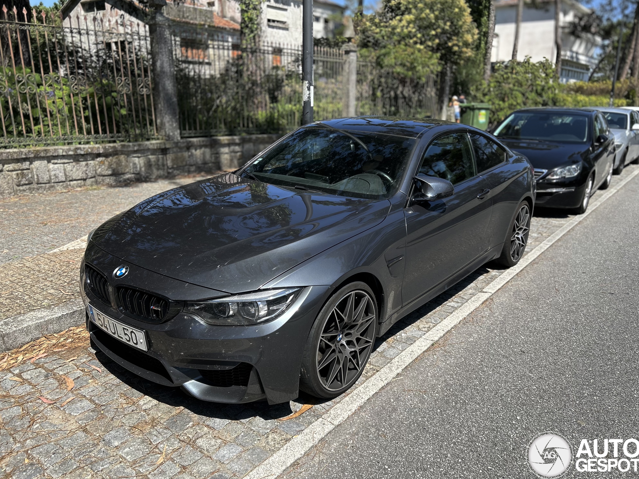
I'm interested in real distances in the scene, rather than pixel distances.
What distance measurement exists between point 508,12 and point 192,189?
6536 cm

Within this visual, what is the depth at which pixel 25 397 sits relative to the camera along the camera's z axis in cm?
330

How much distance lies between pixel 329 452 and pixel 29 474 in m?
1.52

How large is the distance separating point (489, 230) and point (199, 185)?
2707 mm

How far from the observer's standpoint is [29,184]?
8.02 m

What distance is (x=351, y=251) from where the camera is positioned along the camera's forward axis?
3205mm

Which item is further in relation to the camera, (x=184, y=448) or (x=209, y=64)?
(x=209, y=64)

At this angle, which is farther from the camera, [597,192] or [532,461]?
[597,192]

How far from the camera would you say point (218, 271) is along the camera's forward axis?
9.37ft

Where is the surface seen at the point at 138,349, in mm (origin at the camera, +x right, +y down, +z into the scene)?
(-1020, 619, 2968)

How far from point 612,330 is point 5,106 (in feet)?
27.3

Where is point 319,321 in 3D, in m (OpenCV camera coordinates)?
(0.00, 0.47, 2.99)

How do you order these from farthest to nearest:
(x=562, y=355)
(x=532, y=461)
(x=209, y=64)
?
(x=209, y=64), (x=562, y=355), (x=532, y=461)

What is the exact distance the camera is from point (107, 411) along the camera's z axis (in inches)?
125

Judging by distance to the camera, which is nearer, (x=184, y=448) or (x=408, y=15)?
(x=184, y=448)

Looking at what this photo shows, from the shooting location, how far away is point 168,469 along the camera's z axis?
2699 millimetres

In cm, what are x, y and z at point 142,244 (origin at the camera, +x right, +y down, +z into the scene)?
(-108, 3, 322)

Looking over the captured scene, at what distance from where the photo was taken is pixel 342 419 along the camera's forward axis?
3166 mm

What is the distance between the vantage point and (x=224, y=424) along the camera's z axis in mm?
3102

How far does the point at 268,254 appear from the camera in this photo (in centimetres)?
295

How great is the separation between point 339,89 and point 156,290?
38.8 ft

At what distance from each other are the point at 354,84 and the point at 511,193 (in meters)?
9.49

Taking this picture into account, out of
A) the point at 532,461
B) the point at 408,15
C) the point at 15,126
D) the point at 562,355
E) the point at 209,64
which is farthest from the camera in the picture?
the point at 408,15
